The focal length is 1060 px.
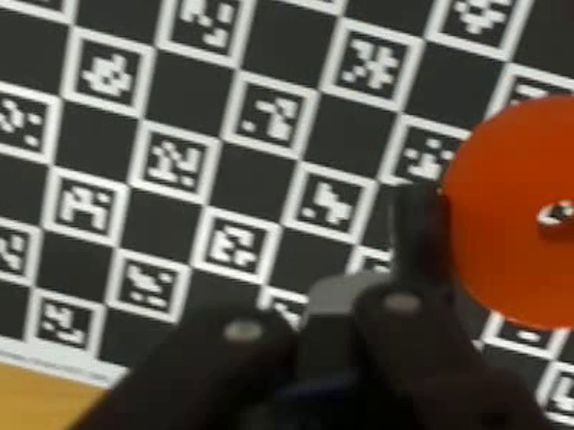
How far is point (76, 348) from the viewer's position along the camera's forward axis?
306mm

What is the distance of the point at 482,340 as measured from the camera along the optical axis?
0.284 meters

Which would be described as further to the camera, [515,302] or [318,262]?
[318,262]

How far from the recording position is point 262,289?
0.285 m

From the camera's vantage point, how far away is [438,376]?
0.357ft

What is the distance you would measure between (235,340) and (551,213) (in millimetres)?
162

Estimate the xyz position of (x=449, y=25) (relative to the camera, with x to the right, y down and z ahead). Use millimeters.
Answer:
(37, -43, 235)

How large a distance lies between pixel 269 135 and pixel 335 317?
12.9cm

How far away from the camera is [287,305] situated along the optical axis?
0.942 feet

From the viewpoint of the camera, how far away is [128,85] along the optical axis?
0.844 ft

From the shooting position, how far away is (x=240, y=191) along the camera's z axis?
0.270 metres

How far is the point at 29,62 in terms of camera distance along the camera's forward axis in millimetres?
258

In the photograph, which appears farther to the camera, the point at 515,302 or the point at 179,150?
the point at 179,150

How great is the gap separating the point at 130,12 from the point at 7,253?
3.22 inches

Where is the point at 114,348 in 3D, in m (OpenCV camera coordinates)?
(-0.048, 0.037, 0.304)

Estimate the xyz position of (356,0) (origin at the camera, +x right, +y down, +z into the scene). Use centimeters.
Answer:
(1.6, -4.9, 23.6)

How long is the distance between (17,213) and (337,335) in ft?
0.563

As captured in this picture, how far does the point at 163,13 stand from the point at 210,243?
6.5 cm

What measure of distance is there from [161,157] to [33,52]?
40 mm

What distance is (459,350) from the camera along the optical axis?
0.383 feet
